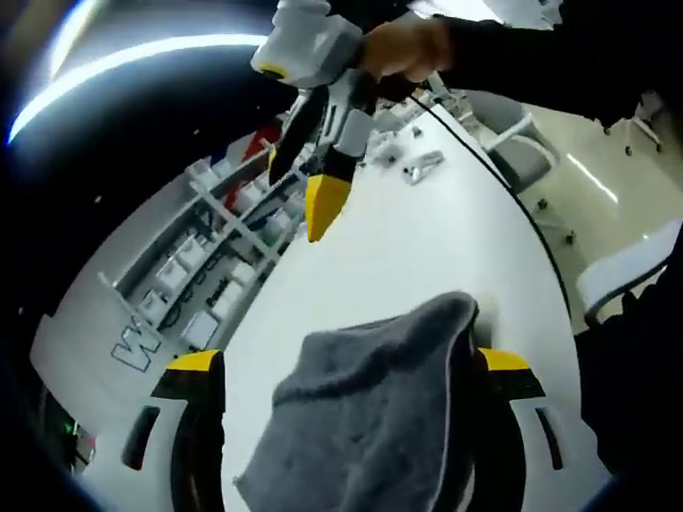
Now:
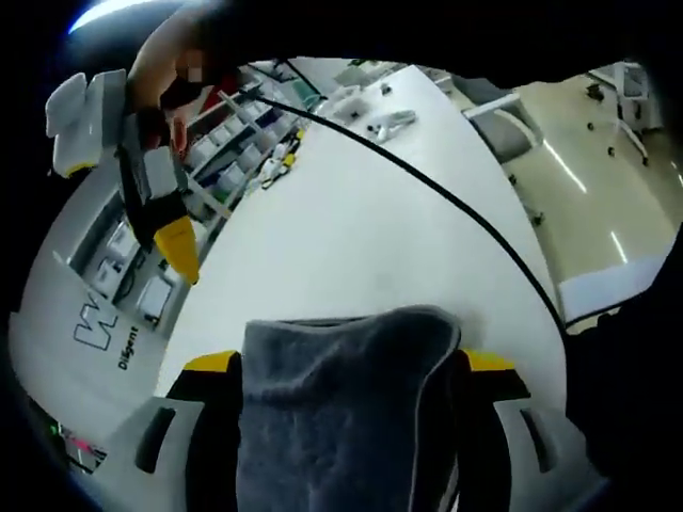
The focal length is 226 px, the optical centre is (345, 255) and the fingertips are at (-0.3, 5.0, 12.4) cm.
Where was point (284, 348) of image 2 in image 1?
[341, 348]
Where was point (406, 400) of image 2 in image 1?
[439, 370]
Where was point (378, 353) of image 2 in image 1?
[417, 336]
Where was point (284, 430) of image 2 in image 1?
[333, 418]
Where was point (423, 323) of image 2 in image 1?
[453, 305]
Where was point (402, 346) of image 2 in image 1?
[437, 325]
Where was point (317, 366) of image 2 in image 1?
[369, 355]
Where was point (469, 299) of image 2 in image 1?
[493, 299]
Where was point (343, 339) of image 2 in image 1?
[390, 331]
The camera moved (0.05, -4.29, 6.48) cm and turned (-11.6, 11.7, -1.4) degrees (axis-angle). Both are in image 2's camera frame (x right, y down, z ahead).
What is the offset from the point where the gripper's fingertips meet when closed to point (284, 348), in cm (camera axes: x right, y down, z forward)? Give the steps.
In image 1: (341, 348)
Lens distortion: small
Corrected for the turn = (341, 348) rotated by (11.6, -11.7, 1.4) degrees = (294, 299)
Shift in y = 299 - 348 = -49 px
Pixels from centre = 299 - 255 = 44 px
Depth = (focal length × move down - pixels from centre × move ahead) / shift = (226 × (-4.29) - 44 × 6.48) / (-49) = (-969.54 - 285.12) / (-49) = -1254.66 / (-49) = 25.6 cm
Right of the camera ≈ -7.5 cm
Down from the camera ≈ 11.6 cm
From the fingertips = (right, down, depth) - fingertips = (-7.5, 11.6, 25.6) - (-0.3, 5.0, 12.4) = (-7.2, 6.6, 13.2) cm
Between the fingers? no
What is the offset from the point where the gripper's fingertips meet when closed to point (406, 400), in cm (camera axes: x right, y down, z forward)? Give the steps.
In image 1: (439, 370)
Lens distortion: too large to triangulate
Estimated depth ≈ 14.4 cm
Right of the camera ≈ 4.7 cm
Down from the camera ≈ 11.2 cm
From the fingertips = (right, down, depth) - fingertips = (4.7, 11.2, 14.4) - (-0.3, 5.0, 12.4) = (5.0, 6.2, 2.0) cm
Between the fingers? no
